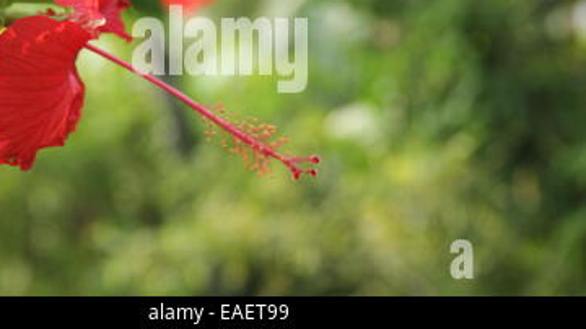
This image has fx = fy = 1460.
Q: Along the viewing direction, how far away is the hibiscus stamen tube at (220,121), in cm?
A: 44.6 cm
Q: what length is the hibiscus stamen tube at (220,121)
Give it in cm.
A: 8.1 cm
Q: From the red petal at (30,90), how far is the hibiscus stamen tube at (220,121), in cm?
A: 6.7 cm
